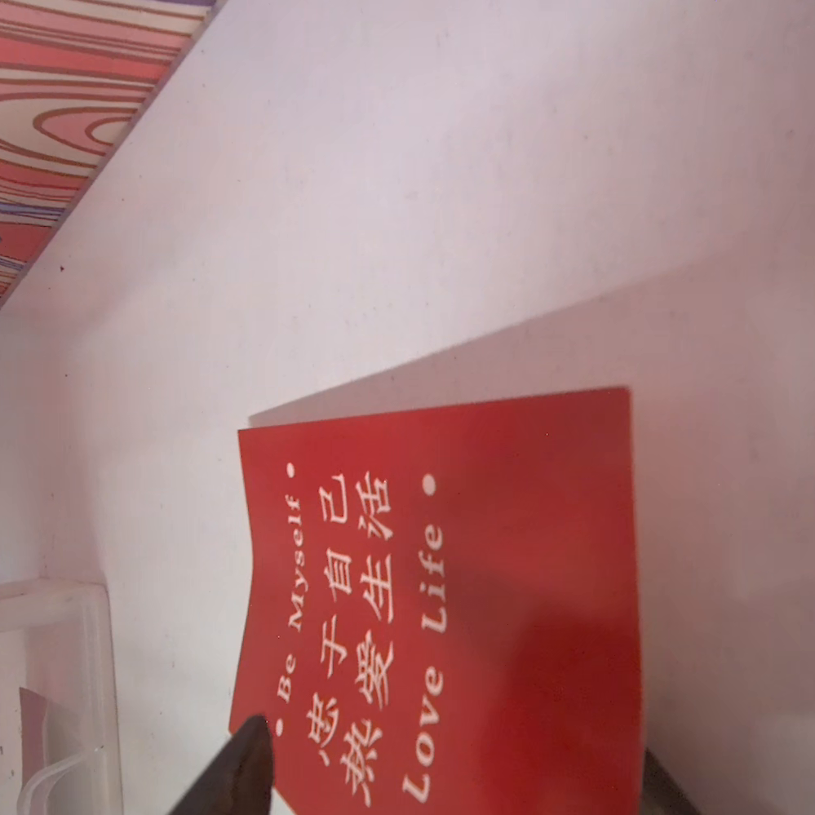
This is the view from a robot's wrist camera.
(1) How far is it from the fingertips to the postcard @ (441,578)? (in centimetres) Roughly is fine. Answer in JSON.
Solution: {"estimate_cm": 3}
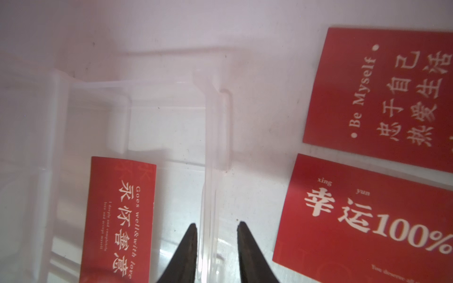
(2) How far is it from the fingertips to the drawer postcard @ (122,220)? (in centimetres) Roughly is fine. Answer in JSON.
Solution: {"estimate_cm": 14}
